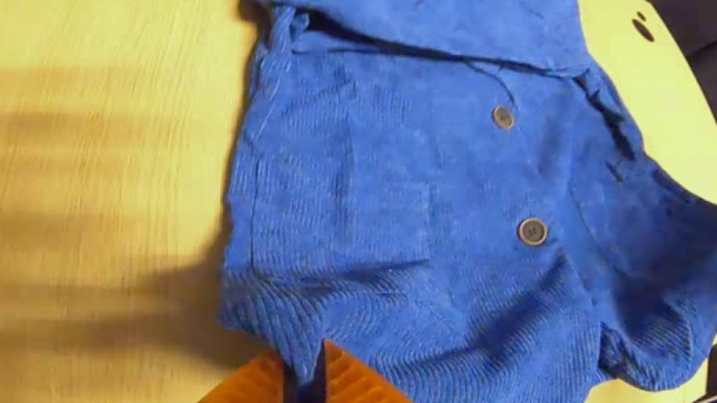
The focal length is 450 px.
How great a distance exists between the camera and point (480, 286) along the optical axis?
0.962 ft

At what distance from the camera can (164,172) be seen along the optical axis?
0.869 feet

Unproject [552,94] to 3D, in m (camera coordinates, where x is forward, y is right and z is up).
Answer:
(0.407, 0.200, 0.122)

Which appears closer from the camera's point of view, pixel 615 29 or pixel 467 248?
pixel 467 248

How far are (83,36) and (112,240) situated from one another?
19.8 cm

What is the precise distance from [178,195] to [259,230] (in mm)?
59

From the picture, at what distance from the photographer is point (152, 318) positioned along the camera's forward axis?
230mm

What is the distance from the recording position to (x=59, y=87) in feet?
0.855

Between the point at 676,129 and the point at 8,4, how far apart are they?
2.718ft

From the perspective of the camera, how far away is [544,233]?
0.327m

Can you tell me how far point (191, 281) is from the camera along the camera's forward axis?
0.807 ft

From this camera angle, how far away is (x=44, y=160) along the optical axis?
0.239 meters

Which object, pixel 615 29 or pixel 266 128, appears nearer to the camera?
pixel 266 128

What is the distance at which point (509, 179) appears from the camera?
1.124 feet

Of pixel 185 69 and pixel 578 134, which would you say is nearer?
pixel 185 69

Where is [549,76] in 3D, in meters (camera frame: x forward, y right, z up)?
(0.418, 0.205, 0.148)

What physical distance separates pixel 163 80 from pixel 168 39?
0.157ft
